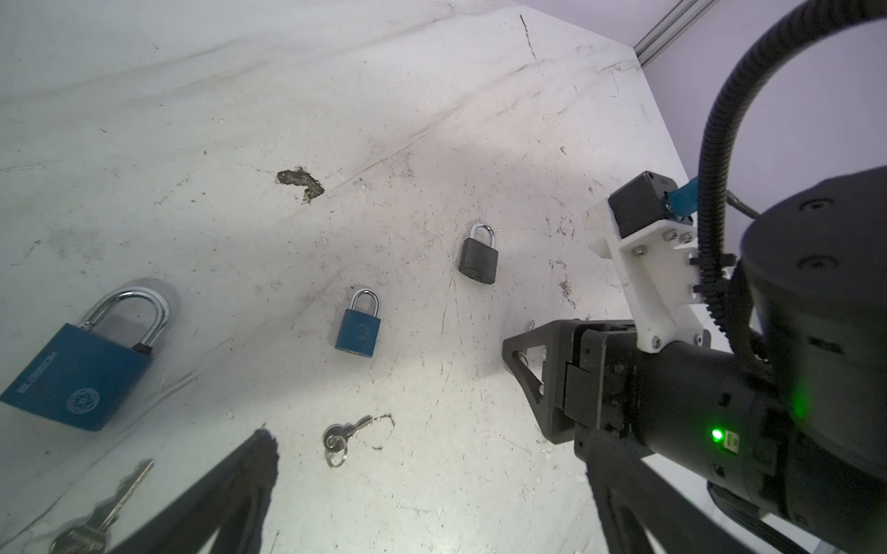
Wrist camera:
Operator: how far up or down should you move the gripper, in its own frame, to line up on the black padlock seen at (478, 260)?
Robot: Down 2.1 cm
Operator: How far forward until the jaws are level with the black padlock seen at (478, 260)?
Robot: About 17.6 cm
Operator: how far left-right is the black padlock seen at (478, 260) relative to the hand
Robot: Right 3.9 cm
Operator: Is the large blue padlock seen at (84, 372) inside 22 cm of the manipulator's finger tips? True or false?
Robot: True
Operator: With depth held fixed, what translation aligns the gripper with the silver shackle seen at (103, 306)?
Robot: Left 16.6 cm, then up 0.3 cm
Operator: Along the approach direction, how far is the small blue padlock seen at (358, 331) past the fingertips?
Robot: About 10.5 cm
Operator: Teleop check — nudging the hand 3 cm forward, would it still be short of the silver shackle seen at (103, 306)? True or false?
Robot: True
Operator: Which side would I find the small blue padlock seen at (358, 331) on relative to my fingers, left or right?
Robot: Left
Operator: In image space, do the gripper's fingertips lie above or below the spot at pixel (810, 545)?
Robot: Above
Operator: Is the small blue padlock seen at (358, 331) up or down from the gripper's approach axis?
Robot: Down
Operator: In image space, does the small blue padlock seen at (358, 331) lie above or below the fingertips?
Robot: Above
